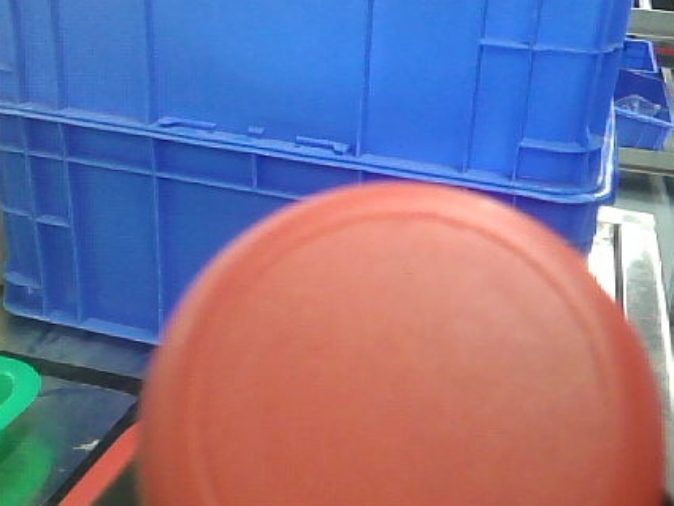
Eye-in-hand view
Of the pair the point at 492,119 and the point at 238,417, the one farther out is the point at 492,119.
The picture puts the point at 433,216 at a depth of 3 in.
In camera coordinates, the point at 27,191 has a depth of 22 in.
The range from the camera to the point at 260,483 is 3 in.
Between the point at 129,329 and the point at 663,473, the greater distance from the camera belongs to the point at 129,329.
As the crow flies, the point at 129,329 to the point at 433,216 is 21 in.
